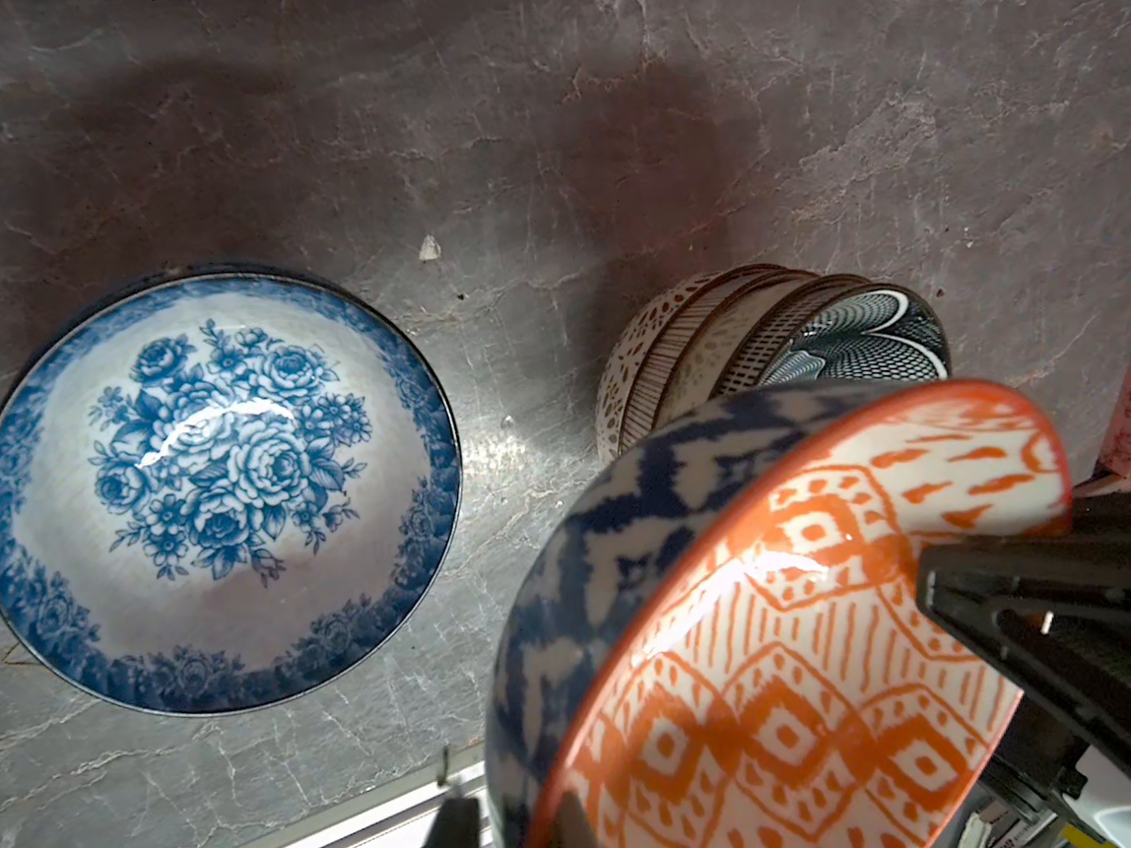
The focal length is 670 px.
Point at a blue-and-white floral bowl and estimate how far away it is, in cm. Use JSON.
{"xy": [217, 472], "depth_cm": 21.7}
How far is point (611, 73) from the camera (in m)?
0.258
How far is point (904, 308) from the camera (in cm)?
22.3
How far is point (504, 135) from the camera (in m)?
0.247
